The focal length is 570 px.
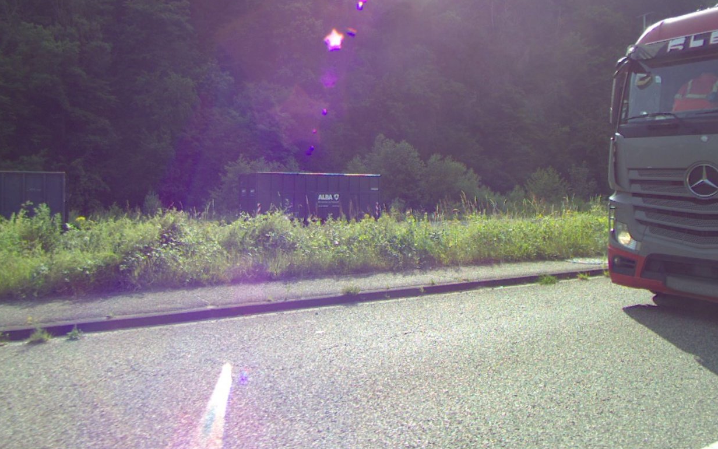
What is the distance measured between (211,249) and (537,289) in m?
4.53

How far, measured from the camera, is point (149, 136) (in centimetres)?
7144

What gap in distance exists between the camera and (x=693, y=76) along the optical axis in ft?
28.8

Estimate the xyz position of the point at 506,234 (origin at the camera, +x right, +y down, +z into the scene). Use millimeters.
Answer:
(2828, 168, 11613)

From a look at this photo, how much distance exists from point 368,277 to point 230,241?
2364mm

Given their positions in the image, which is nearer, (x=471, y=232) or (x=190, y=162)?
(x=471, y=232)

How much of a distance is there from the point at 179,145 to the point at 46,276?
71121mm

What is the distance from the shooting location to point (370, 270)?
27.8 ft

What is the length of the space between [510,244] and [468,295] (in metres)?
4.12

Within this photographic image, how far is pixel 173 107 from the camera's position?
2936 inches

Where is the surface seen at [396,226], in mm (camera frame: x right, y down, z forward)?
(634, 25, 10182)

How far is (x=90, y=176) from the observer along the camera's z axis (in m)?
66.6

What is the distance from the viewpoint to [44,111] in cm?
7453

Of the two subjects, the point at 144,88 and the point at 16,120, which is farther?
the point at 144,88

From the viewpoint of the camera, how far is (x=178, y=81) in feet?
248

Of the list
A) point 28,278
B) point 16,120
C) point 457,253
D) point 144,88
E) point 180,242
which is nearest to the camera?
point 28,278

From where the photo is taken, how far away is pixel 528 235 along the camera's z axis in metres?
11.6

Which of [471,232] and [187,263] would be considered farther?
[471,232]

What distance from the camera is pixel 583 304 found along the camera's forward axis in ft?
23.5

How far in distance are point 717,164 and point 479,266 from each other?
332cm

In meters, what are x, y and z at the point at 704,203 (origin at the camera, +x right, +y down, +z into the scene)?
(4.28, -0.28, 7.68)

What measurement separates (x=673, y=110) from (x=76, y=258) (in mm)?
7679

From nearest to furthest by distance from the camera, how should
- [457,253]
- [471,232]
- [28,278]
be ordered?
1. [28,278]
2. [457,253]
3. [471,232]
